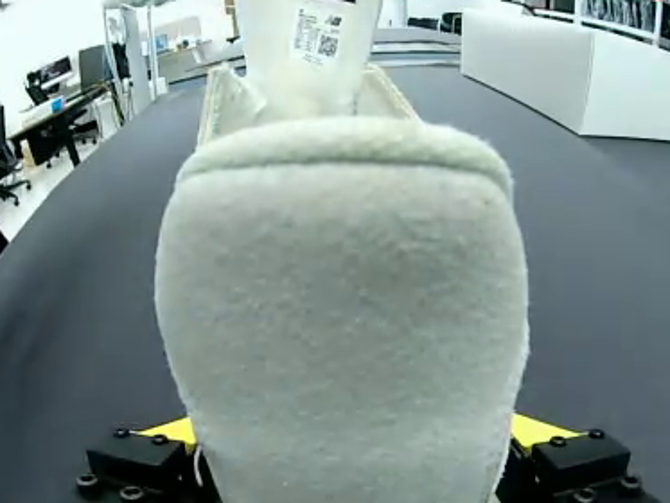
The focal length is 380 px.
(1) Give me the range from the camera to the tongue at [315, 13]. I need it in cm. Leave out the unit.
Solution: 13.4
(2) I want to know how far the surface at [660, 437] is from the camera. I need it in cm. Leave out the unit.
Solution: 10.3
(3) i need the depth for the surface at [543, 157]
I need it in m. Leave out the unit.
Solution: 0.331
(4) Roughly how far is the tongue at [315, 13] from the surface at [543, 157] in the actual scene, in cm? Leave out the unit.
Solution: 29.3
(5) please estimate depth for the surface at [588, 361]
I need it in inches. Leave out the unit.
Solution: 5.7
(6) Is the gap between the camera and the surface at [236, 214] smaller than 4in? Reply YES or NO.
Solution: YES
